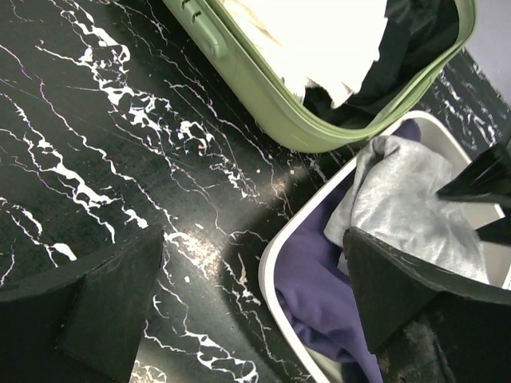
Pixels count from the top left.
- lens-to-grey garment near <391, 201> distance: 34.9 cm
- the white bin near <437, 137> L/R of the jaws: Right
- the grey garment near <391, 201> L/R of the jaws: Right
